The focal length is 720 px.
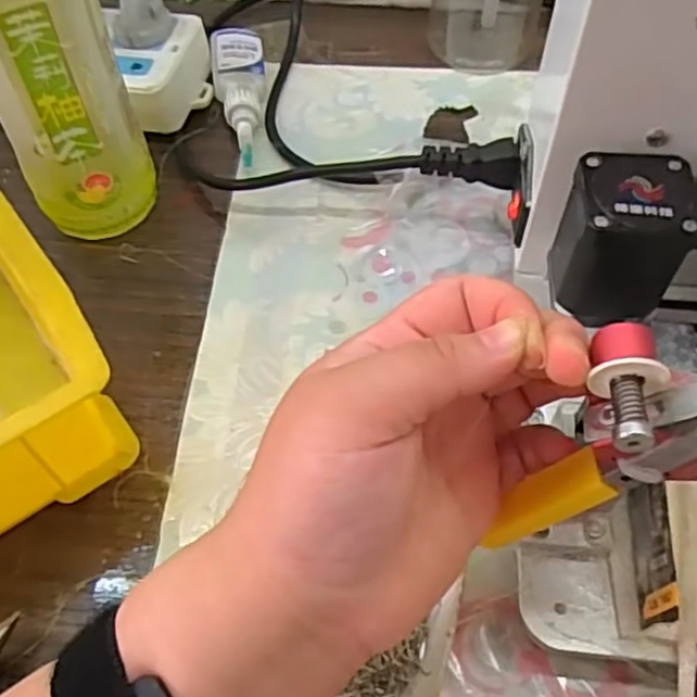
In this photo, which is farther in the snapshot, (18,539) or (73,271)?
(73,271)

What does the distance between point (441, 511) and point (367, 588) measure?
3.8 centimetres

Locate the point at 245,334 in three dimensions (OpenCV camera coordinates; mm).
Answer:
(-52, -7, 369)

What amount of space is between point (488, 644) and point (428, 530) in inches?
3.93

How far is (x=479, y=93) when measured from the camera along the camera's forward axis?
462 millimetres

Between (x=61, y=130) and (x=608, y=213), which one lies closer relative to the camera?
(x=608, y=213)

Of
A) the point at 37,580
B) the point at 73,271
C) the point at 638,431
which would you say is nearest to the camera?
the point at 638,431

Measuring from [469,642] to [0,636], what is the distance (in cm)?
18.0

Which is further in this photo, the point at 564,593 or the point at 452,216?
the point at 452,216

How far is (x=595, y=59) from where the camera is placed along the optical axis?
10.13 inches

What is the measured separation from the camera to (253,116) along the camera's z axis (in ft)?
1.437

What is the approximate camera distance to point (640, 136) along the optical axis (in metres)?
0.284

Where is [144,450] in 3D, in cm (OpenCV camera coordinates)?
(-9.3, 4.6, 32.9)

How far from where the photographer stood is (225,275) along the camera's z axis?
38.9 cm

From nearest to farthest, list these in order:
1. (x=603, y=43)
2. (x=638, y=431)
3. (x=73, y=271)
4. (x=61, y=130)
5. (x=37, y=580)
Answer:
(x=638, y=431) → (x=603, y=43) → (x=37, y=580) → (x=61, y=130) → (x=73, y=271)

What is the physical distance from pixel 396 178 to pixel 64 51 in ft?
0.589

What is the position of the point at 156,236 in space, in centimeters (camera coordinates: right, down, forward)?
(-10.8, -6.4, 40.9)

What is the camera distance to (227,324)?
372 mm

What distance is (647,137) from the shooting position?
0.930ft

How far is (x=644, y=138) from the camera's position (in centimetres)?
28.4

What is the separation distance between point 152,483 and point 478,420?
0.164 m

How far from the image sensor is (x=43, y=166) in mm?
359

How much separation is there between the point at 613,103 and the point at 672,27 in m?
0.033
